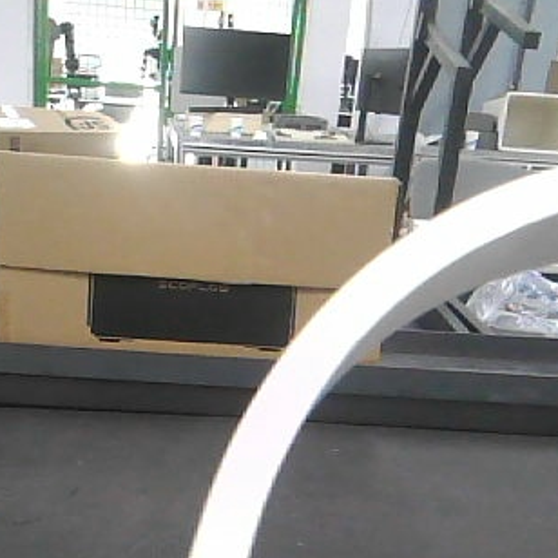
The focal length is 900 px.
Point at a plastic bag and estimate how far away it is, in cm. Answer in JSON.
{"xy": [520, 303], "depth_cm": 182.2}
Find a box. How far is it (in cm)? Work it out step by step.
Pixel: (174, 258)
Edges: (184, 351), (196, 167)
Apparent size = √((196 − 184)² + (351 − 167)²) = 184 px
True size ≈ 21.8 cm
Distance from the camera = focal length × true size ÷ apparent size = 900 × 21.8 ÷ 184 = 106.6 cm
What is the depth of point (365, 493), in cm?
92.2
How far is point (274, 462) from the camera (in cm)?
11.4
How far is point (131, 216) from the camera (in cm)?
102.1
